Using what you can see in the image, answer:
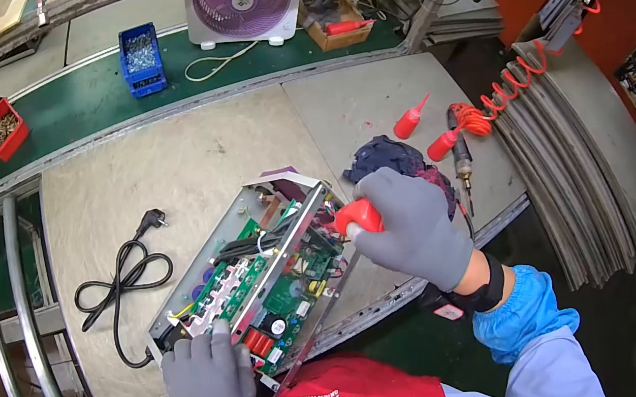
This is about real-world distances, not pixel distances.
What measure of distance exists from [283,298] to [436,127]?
714 mm

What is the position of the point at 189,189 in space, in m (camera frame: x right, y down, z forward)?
(-0.287, -0.018, 0.657)

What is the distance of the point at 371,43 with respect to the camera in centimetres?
96.4

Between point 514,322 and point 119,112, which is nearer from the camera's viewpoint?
point 514,322

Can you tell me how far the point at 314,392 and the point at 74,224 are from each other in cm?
63.0

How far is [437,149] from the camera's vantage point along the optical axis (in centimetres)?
80.0

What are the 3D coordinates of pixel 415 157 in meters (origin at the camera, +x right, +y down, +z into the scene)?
(0.249, -0.101, 0.768)

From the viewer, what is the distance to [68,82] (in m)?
0.694

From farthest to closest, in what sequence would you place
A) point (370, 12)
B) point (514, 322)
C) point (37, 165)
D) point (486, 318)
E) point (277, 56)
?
1. point (370, 12)
2. point (277, 56)
3. point (37, 165)
4. point (486, 318)
5. point (514, 322)

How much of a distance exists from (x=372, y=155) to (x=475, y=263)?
50.0 cm

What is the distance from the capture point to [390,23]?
1077 millimetres

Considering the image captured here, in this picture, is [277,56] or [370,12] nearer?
[277,56]

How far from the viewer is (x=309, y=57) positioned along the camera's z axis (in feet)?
2.953

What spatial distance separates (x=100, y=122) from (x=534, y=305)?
0.968m

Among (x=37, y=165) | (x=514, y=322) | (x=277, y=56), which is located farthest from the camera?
(x=277, y=56)

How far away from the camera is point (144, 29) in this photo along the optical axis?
65.3 centimetres

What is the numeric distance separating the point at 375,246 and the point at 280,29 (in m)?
0.792

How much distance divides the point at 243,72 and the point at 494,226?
84.9cm

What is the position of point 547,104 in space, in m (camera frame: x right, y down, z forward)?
(0.649, -0.245, 0.668)

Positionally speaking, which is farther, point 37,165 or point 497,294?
point 37,165

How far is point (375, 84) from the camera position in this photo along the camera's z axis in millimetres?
902

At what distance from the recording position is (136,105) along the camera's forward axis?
2.357ft

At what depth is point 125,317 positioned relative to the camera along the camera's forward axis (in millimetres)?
515
